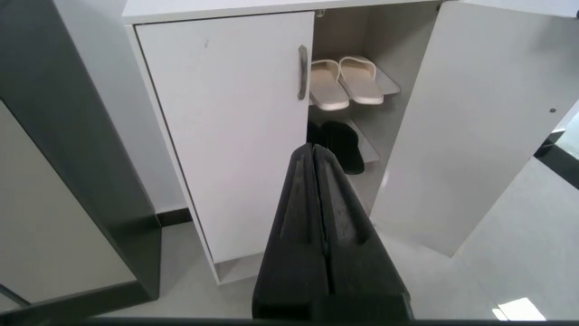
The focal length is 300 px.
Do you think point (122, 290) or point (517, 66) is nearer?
point (517, 66)

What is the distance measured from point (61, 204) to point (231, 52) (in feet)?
1.38

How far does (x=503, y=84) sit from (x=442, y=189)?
0.30m

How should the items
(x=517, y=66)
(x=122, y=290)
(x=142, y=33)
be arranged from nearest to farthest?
1. (x=142, y=33)
2. (x=517, y=66)
3. (x=122, y=290)

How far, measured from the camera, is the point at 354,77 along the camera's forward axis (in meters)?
0.63

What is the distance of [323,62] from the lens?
64.6cm

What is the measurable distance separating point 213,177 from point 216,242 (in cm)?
22.0

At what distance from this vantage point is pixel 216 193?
0.61 meters

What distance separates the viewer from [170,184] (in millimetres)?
918

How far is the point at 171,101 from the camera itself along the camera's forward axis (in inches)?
17.92

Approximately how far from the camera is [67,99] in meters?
0.54

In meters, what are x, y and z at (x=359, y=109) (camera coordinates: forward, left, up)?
(0.838, -0.202, 0.166)

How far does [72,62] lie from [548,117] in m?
0.94

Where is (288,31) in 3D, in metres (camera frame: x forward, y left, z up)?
(0.433, 0.001, 0.201)

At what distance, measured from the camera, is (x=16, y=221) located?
53.3 centimetres

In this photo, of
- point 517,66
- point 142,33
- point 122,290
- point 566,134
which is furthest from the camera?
point 566,134

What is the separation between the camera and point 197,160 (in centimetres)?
54.5

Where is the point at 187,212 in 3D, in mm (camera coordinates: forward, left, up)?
(1013, 347, -154)

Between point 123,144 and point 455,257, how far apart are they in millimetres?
1074

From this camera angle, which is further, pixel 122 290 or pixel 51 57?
pixel 122 290

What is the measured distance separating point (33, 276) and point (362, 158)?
80.4cm

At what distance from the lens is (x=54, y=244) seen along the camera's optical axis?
0.59 meters

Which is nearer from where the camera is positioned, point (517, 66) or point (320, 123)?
point (517, 66)
